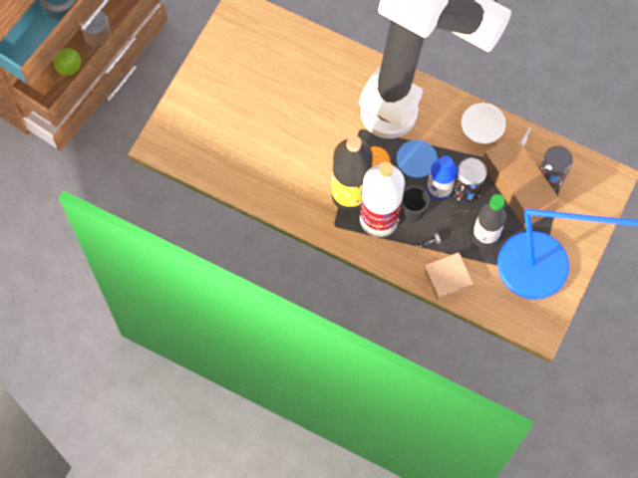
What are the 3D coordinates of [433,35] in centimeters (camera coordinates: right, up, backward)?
(35.8, 63.9, -449.8)

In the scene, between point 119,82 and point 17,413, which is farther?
point 119,82

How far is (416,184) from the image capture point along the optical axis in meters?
3.38

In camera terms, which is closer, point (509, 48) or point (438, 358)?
point (438, 358)

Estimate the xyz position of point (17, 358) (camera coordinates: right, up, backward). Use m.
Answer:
(-0.869, -0.346, -4.141)

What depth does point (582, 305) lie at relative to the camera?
4207 mm

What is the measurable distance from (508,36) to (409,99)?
1298 mm

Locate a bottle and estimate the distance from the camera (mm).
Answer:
(442, 177), 3257 mm

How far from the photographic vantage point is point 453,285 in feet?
10.71

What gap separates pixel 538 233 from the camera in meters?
3.32

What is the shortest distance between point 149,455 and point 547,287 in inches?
53.51

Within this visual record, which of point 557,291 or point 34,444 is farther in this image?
point 34,444

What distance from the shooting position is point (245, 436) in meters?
4.07

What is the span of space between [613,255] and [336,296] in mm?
832

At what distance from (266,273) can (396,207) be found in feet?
3.63

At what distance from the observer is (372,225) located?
10.748ft

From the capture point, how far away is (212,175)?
11.110 ft

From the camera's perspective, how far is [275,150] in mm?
3409
